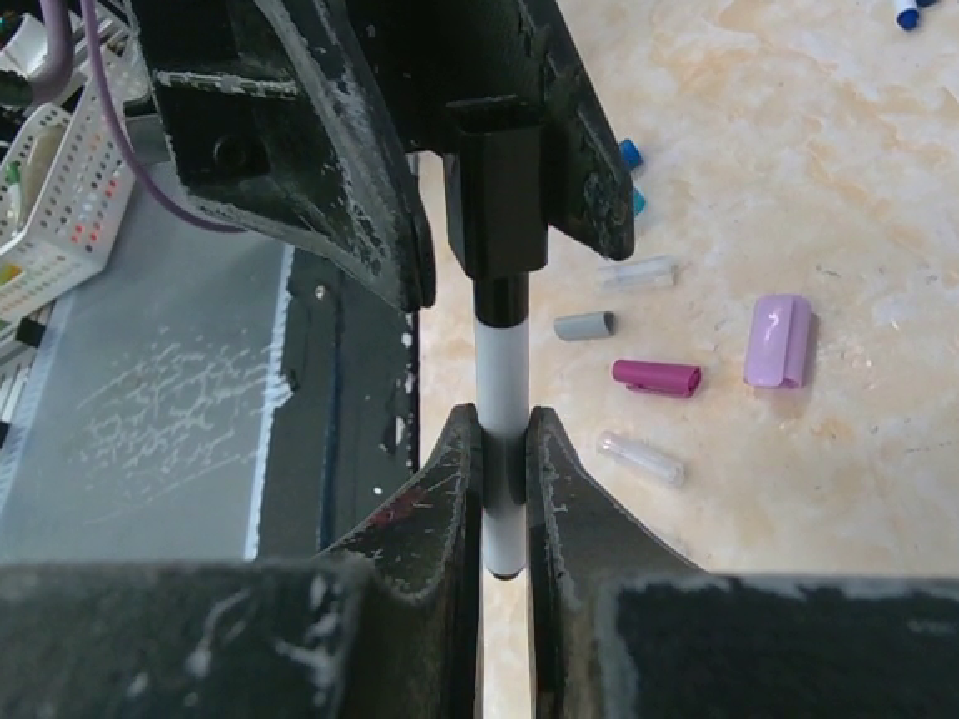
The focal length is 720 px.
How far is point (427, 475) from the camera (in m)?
0.106
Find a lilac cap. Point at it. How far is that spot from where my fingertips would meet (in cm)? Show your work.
Where the fingertips would meet: pixel (512, 424), depth: about 14.9 cm
Lilac cap: pixel (778, 343), depth: about 29.4 cm
Ahead = object depth - fingertip depth = 29.4 - 14.9 = 14.5 cm
Right of the fingertips: about 10.5 cm
Down from the fingertips: about -1.3 cm
Straight-line distance = sqrt(ahead^2 + right^2 + down^2) = sqrt(14.5^2 + 10.5^2 + (-1.3)^2) = 17.9 cm
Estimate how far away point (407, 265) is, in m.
0.089
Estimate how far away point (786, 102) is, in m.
0.369
